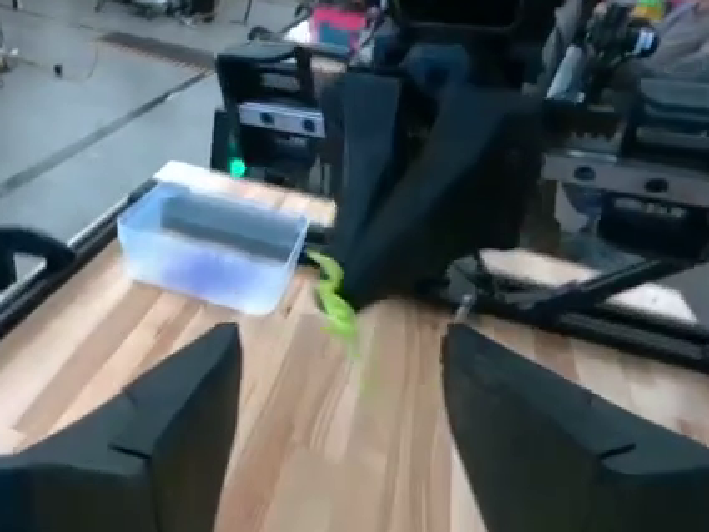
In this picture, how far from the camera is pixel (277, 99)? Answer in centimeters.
22.9 cm.

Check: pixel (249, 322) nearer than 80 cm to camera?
Yes.

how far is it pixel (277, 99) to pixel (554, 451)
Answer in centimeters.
19.3 cm.

